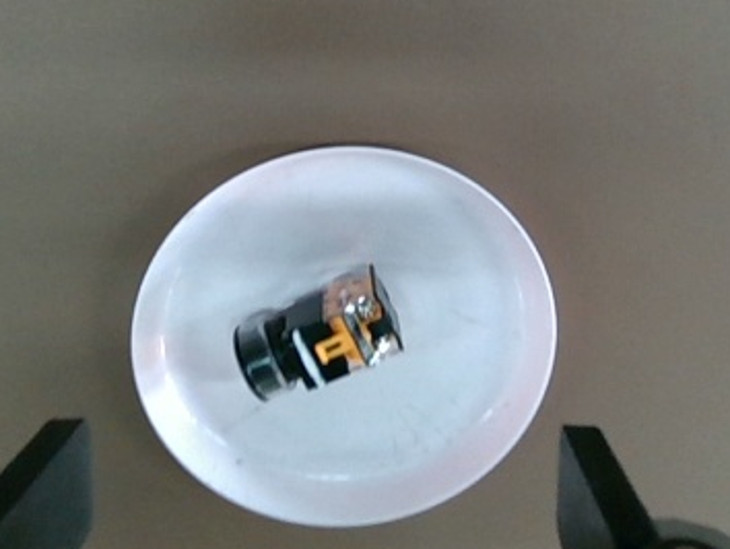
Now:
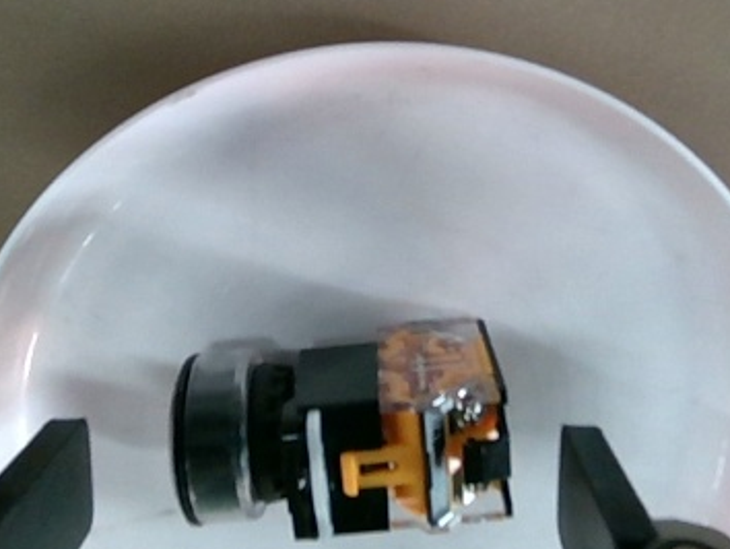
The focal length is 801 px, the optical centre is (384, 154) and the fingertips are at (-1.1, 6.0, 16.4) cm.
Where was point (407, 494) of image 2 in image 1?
[351, 354]
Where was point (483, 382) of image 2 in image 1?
[370, 295]
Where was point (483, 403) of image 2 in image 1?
[371, 304]
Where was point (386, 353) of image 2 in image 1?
[326, 295]
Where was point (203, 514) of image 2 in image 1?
[267, 396]
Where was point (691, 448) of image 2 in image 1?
[500, 292]
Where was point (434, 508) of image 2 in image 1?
[365, 356]
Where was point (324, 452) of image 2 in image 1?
[306, 347]
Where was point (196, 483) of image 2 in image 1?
[260, 384]
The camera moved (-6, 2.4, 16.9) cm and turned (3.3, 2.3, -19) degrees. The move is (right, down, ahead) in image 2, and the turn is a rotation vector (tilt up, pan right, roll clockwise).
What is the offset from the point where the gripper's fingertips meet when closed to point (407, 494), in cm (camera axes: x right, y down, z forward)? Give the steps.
Same point in image 1: (351, 354)
Lens distortion: small
With the camera's turn undone = (351, 354) rotated by (-3.3, -2.3, 19) degrees = (246, 376)
Disparity in x = 246 - 407 = -161 px
Pixels from centre = 246 - 384 = -138 px
Depth = (focal length · move right - pixels from centre · move ahead) / disparity = (801 · (-6) - (-138) · 16.9) / (-161) = (-4806 - (-2332.2)) / (-161) = -2473.8 / (-161) = 15.4 cm
Right of the camera = (x - centre x) · depth / focal length = (407 - 384) · 15.4 / 801 = 0.4 cm
Down from the camera = (y - centre y) · depth / focal length = (494 - 154) · 15.4 / 801 = 6.5 cm
Offset = (right, down, depth) - fingertips = (0.4, 6.5, 15.4) - (-1.1, 6.0, 16.4) = (1.5, 0.5, -1.0) cm
Between the fingers? yes
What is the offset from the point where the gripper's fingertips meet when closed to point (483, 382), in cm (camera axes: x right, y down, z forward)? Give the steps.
Same point in image 1: (370, 295)
Lens distortion: small
With the camera's turn undone = (370, 295) rotated by (-3.3, -2.3, 19) degrees = (285, 325)
Disparity in x = 285 - 483 = -198 px
Pixels from centre = 285 - 384 = -99 px
Depth = (focal length · move right - pixels from centre · move ahead) / disparity = (801 · (-6) - (-99) · 16.9) / (-198) = (-4806 - (-1673.1)) / (-198) = -3132.9 / (-198) = 15.8 cm
Right of the camera = (x - centre x) · depth / focal length = (483 - 384) · 15.8 / 801 = 2.0 cm
Down from the camera = (y - centre y) · depth / focal length = (382 - 154) · 15.8 / 801 = 4.5 cm
Offset = (right, down, depth) - fingertips = (2.0, 4.5, 15.8) - (-1.1, 6.0, 16.4) = (3.1, -1.5, -0.6) cm
Between the fingers? maybe
